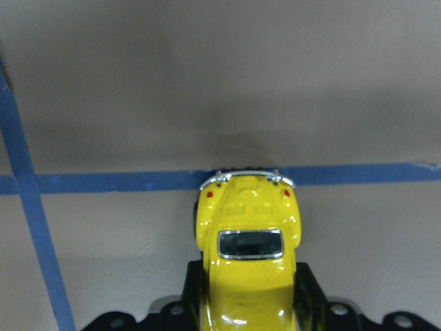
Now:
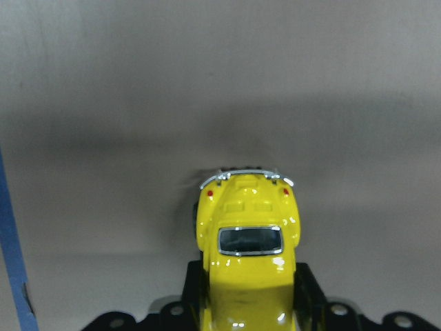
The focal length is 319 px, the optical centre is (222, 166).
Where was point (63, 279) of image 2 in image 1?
[46, 40]
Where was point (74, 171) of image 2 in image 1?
out of view
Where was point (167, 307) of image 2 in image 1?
on the gripper
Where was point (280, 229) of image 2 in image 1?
moved
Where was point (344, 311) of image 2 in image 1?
on the gripper
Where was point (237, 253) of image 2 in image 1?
moved
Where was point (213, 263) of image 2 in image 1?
moved
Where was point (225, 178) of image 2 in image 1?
moved
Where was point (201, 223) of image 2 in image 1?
moved
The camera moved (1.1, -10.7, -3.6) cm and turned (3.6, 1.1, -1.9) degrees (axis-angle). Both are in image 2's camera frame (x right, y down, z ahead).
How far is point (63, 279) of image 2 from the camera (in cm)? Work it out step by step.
Match in image 1: (46, 40)
Lens distortion: small
With the camera's turn undone = (46, 40) rotated by (-3.6, -1.1, 1.9) degrees = (46, 56)
Shift in y = 56 - 279 = -223 px
Pixels from centre = 56 - 166 = -110 px
Depth = (focal length * move down - pixels from centre * move ahead) / shift = (319 * (-10.7) - (-110) * (-3.6)) / (-223) = (-3413.3 - 396) / (-223) = -3809.3 / (-223) = 17.1 cm
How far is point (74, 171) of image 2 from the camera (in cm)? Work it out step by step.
Match in image 1: out of view, so can't triangulate
Depth ≈ 15.2 cm
